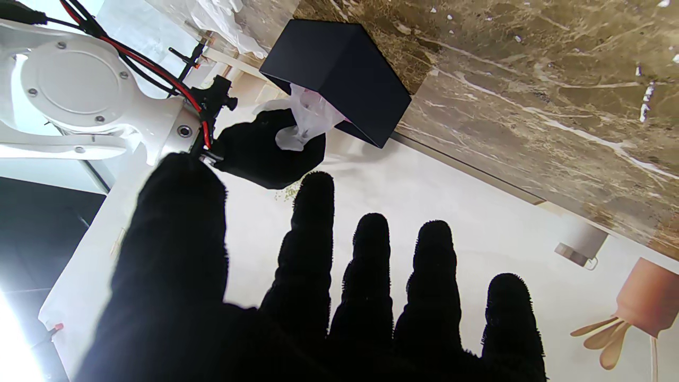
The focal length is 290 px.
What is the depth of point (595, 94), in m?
0.187
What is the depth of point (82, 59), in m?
0.242
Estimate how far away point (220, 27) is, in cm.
47.8
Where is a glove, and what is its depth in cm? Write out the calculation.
Pixel: (272, 166)
Opposite edges: (226, 128), (318, 164)
Apparent size = sqrt((318 - 226)**2 + (164 - 128)**2) = 99 px
Real size ~ 12.1 cm
Distance from the camera = focal length * real size / apparent size = 290 * 12.1 / 99 = 35.4 cm
